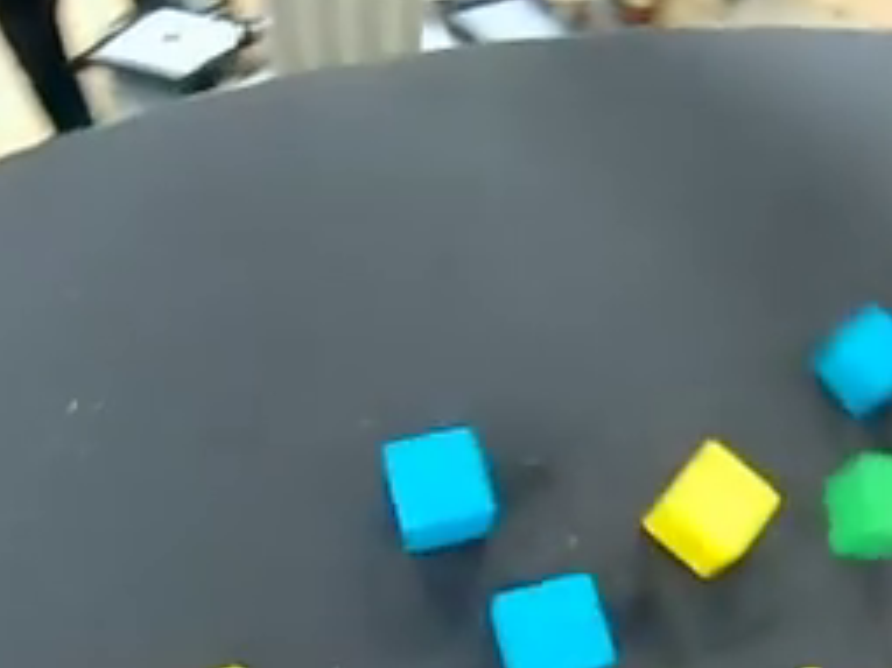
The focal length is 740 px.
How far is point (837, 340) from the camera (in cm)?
29.4
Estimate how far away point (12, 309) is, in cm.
26.5
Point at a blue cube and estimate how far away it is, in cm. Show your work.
Pixel: (439, 473)
Opposite edges: (391, 501), (486, 478)
Apparent span = sqrt((486 - 391)^2 + (501 - 478)^2) = 98 px
Real span: about 3.1 cm
Depth = focal length * real span / apparent span = 740 * 3.1 / 98 = 23.4 cm
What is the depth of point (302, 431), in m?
0.265
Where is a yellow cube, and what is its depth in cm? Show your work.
Pixel: (718, 501)
Opposite edges: (676, 558), (746, 470)
Apparent span = sqrt((746 - 676)^2 + (558 - 470)^2) = 112 px
Real span: about 3.9 cm
Depth = focal length * real span / apparent span = 740 * 3.9 / 112 = 25.8 cm
